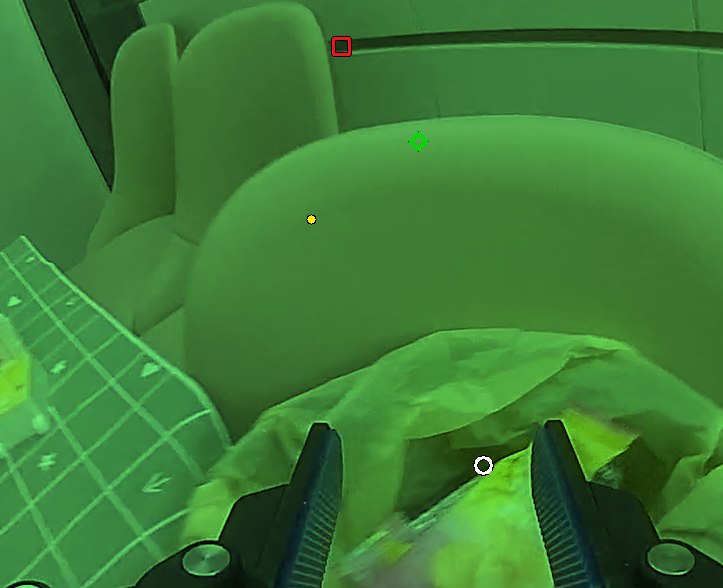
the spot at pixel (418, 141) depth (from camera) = 31 centimetres
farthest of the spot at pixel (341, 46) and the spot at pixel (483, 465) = the spot at pixel (341, 46)
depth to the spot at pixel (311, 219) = 33 centimetres
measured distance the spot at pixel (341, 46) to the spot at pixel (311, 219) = 79 centimetres
